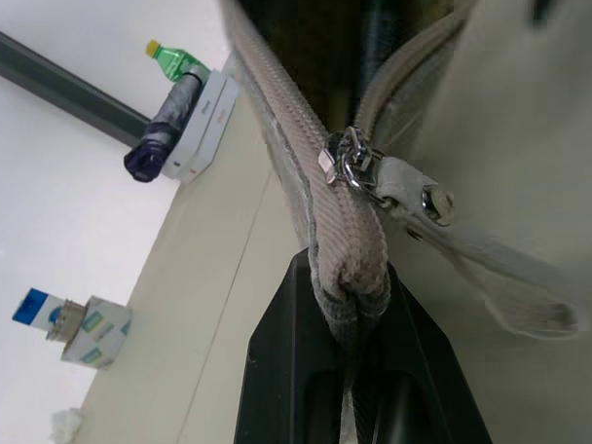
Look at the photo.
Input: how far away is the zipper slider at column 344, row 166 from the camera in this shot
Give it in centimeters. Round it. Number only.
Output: 7
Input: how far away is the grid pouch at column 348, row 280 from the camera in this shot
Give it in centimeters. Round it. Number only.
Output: 6
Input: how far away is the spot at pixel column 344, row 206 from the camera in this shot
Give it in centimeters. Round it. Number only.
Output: 6
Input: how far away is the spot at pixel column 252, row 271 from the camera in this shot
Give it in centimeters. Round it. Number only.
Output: 30
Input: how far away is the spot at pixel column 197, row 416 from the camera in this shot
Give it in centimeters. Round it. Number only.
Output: 26
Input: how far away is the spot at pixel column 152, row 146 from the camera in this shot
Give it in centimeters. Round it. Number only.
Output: 58
